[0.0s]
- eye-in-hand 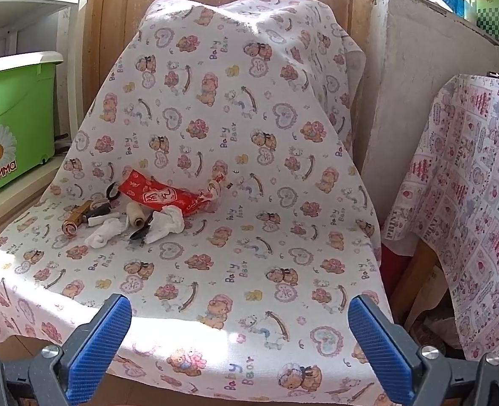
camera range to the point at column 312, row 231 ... 0.39 m
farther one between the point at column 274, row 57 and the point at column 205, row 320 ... The point at column 274, row 57
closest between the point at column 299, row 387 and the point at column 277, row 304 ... The point at column 299, row 387
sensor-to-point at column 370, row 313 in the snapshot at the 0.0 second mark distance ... 0.09 m
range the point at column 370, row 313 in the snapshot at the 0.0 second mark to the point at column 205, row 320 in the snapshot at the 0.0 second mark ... 0.18 m
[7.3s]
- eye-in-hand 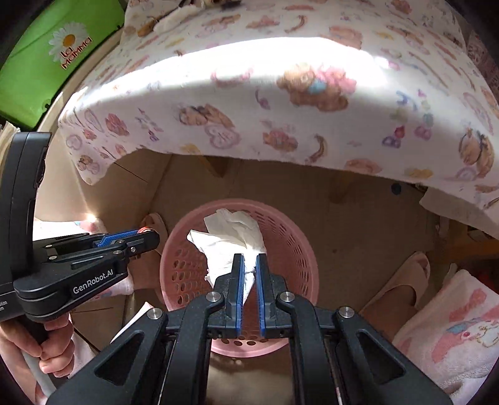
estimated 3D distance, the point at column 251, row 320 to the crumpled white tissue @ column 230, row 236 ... 0.29 m
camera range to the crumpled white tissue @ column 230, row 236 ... 0.14 m
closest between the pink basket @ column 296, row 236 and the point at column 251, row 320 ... The pink basket @ column 296, row 236
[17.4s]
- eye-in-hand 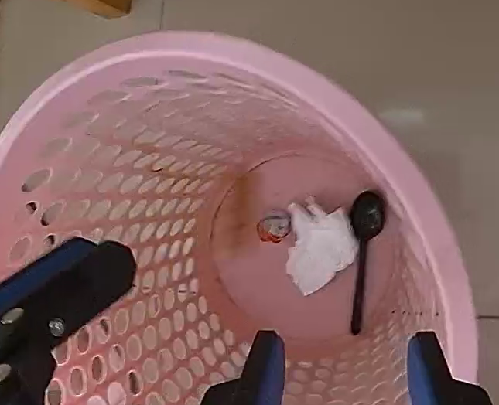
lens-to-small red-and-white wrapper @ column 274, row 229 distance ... 0.37 m
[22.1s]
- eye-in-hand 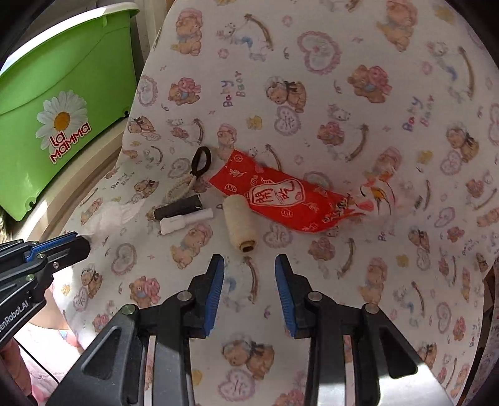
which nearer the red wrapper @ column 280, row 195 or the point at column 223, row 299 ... The point at column 223, row 299
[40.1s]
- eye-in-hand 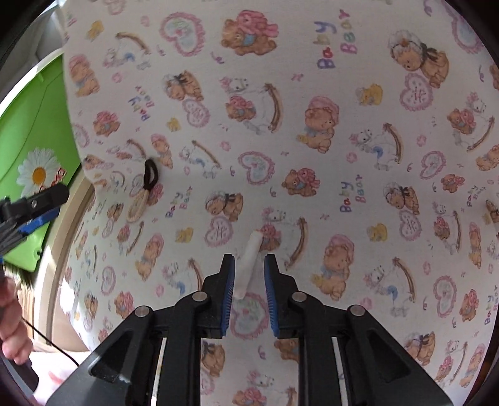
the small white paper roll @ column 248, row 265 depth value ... 0.14 m
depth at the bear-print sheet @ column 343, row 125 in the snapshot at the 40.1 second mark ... 0.11 m
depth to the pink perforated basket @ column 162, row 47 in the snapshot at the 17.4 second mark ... 0.17 m
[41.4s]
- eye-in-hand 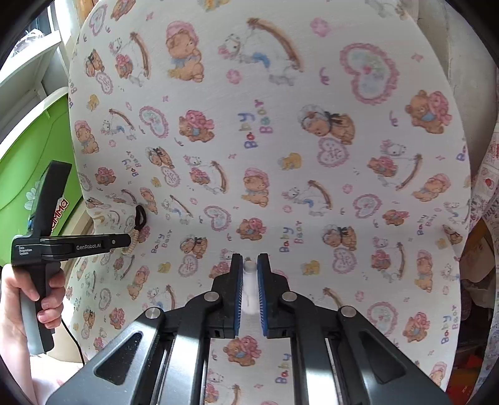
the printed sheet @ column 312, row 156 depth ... 0.14 m
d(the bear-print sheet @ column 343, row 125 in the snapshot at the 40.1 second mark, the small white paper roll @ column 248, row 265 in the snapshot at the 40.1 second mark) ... 0.12 m
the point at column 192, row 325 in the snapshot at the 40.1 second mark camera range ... 0.06 m
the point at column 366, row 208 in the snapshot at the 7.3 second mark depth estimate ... 0.44 m
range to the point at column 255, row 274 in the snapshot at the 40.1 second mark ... 0.14 m
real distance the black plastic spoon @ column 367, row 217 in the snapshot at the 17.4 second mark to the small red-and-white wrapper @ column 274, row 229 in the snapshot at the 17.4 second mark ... 0.07 m
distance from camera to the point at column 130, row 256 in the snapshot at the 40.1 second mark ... 0.17 m
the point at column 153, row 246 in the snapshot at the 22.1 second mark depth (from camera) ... 0.16 m
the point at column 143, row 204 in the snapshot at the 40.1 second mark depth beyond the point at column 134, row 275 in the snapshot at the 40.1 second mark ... 0.04 m
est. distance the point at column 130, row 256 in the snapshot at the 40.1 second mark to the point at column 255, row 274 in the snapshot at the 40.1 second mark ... 0.14 m
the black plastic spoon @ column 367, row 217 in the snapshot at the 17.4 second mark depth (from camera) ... 0.35 m
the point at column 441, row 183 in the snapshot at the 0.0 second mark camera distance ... 0.43 m
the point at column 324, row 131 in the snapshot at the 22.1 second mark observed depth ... 0.15 m
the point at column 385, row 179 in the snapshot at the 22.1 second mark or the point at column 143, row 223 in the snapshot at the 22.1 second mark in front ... The point at column 385, row 179 in the snapshot at the 22.1 second mark
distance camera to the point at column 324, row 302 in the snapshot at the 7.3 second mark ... 0.41 m
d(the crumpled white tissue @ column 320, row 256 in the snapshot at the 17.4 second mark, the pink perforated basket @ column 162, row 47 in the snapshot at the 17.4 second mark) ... 0.24 m
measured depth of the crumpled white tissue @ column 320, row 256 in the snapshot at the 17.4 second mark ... 0.36 m
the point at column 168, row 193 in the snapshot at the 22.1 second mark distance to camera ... 0.20 m
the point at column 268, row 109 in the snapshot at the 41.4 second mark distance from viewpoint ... 0.11 m
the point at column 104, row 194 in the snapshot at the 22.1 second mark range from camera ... 0.21 m
